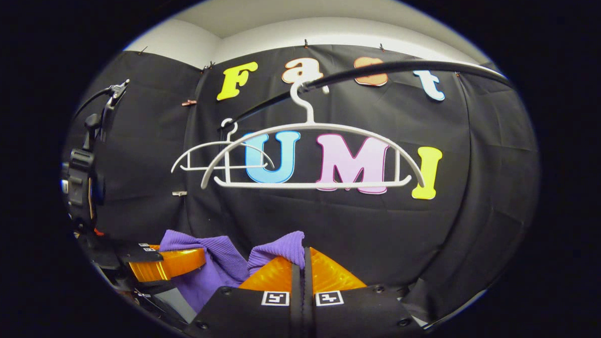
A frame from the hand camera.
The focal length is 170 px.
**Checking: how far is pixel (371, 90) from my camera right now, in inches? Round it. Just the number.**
27

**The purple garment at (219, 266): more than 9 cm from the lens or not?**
Yes.

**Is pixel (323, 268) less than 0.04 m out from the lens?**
No.

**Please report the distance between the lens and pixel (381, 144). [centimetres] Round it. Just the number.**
68

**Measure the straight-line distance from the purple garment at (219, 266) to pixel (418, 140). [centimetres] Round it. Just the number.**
90

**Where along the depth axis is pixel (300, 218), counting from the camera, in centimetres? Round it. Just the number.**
80

